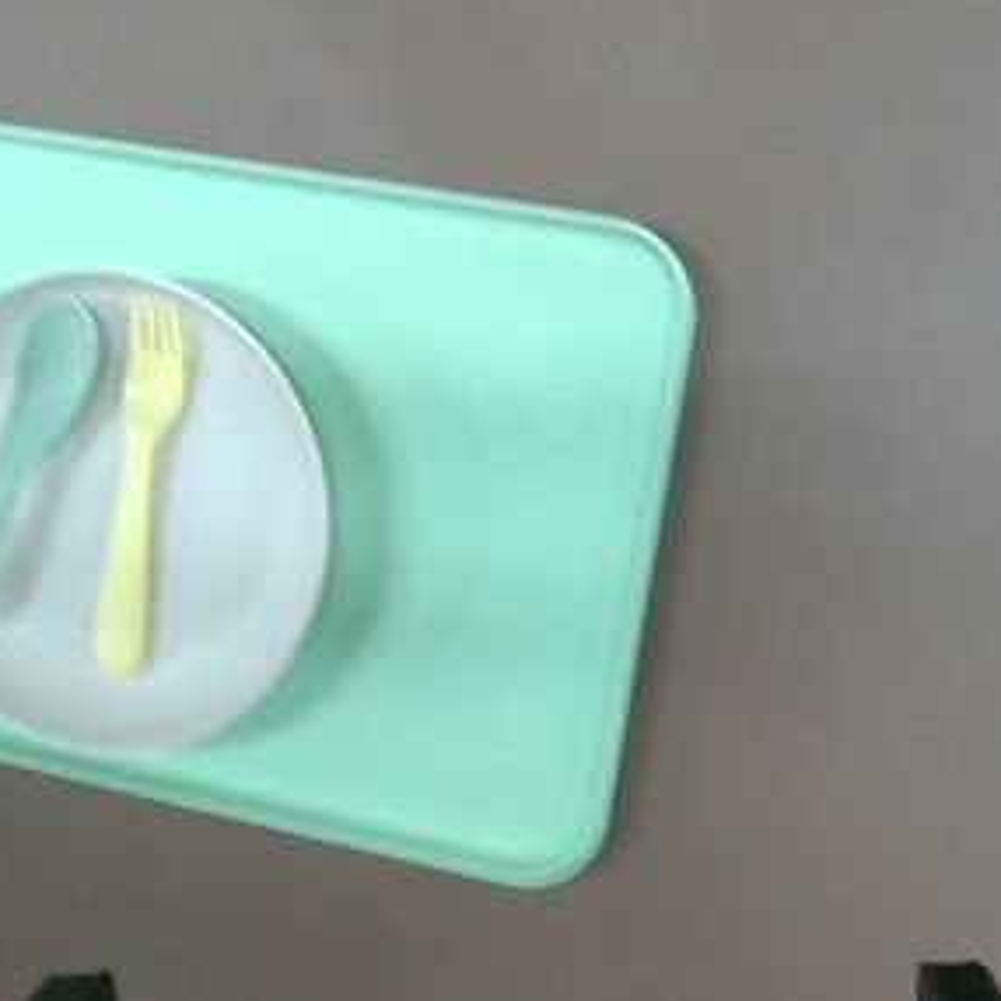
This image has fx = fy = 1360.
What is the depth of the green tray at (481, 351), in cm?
57.5
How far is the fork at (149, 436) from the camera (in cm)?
57.2
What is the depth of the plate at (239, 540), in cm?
57.4
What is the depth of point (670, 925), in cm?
54.8
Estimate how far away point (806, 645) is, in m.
0.527
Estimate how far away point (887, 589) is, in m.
0.520
